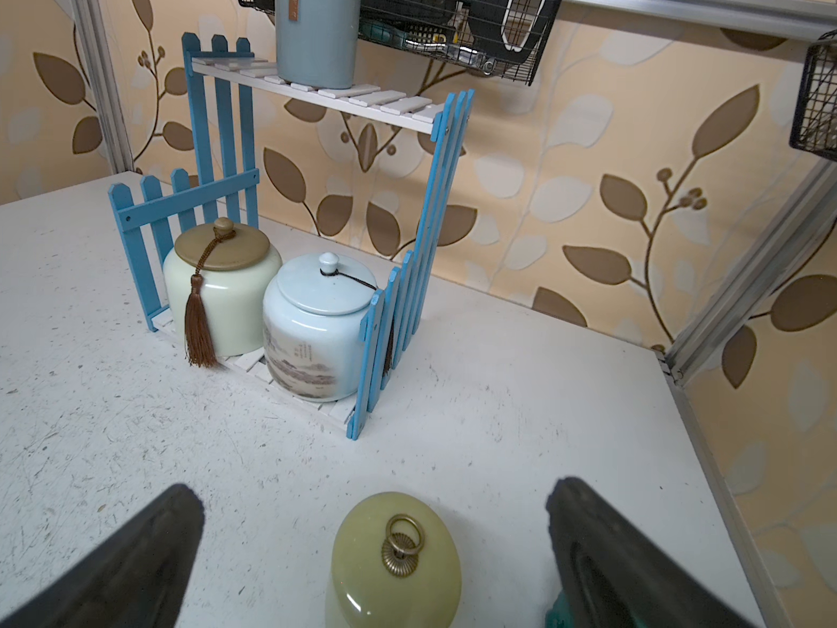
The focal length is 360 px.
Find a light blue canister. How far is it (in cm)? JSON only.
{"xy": [316, 12], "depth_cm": 31.1}
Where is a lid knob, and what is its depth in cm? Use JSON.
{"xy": [326, 259], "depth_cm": 33.4}
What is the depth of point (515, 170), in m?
0.564
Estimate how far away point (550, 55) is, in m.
0.485
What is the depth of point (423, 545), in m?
0.217
